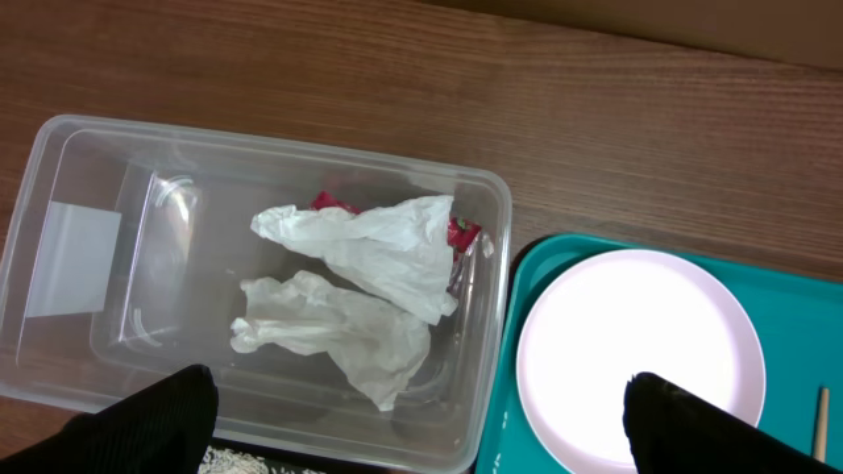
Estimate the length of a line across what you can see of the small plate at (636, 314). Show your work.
Physical span ≈ 18.4 cm
Opposite edges: (521, 399), (745, 314)
Apparent span = sqrt((745 - 521)^2 + (399 - 314)^2) = 240 px
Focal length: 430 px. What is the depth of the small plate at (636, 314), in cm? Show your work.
Distance = focal length * physical span / apparent span = 430 * 18.4 / 240 = 33.0 cm
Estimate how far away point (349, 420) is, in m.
0.343
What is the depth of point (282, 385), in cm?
36.0
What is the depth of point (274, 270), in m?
0.368
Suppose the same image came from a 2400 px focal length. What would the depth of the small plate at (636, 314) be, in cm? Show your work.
Distance = focal length * physical span / apparent span = 2400 * 18.4 / 240 = 184.0 cm
